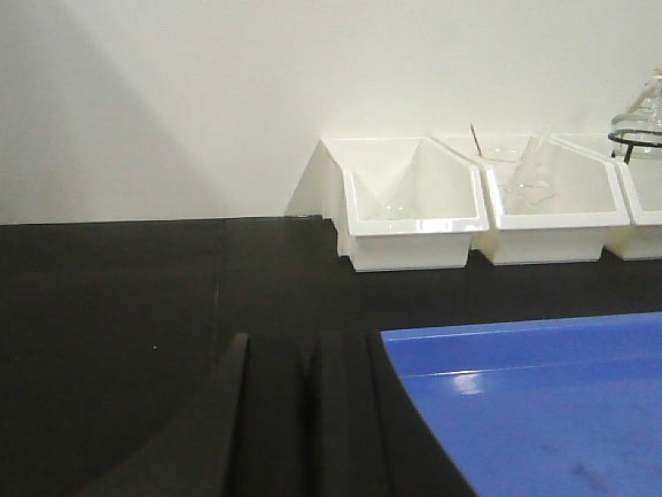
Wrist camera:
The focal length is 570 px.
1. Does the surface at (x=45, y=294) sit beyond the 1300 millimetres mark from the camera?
No
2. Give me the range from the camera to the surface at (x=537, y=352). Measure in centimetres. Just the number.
46.6
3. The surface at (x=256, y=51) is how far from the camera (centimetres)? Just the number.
72.0
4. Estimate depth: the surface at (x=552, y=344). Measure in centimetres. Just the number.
46.8
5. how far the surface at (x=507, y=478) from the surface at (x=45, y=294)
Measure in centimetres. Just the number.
46.1
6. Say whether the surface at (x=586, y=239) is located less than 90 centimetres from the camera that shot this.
Yes
